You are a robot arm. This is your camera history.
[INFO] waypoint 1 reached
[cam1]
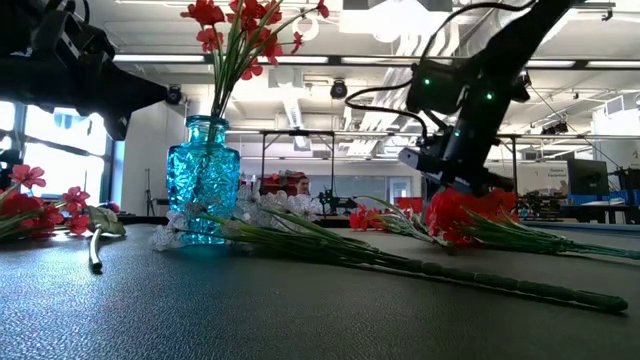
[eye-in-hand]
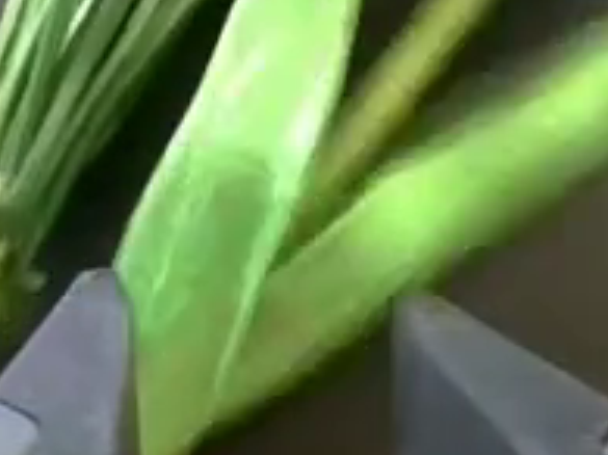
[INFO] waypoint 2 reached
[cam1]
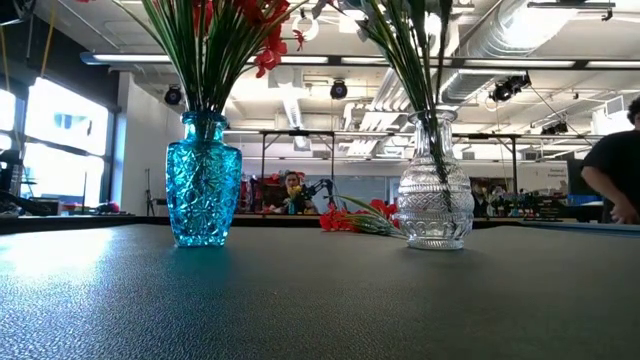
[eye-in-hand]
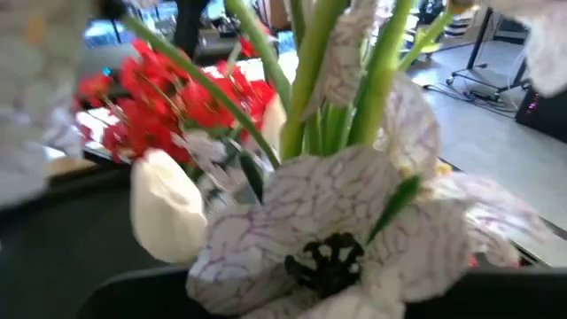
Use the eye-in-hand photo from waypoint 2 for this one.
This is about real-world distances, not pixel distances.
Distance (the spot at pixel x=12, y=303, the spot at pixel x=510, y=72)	415 centimeters.
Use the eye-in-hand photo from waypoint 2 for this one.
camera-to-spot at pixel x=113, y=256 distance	47 centimeters.
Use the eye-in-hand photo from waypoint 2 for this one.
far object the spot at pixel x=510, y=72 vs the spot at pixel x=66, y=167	The spot at pixel x=510, y=72.
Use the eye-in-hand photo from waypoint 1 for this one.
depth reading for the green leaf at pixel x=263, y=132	11 centimeters.
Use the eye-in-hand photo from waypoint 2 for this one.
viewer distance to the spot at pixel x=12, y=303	41 centimeters.
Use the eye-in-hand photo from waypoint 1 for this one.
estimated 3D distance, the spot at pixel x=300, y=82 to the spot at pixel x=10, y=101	4 centimeters.
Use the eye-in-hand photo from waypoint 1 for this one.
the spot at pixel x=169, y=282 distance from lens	12 centimeters.
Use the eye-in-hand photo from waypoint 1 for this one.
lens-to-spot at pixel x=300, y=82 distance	11 centimeters.
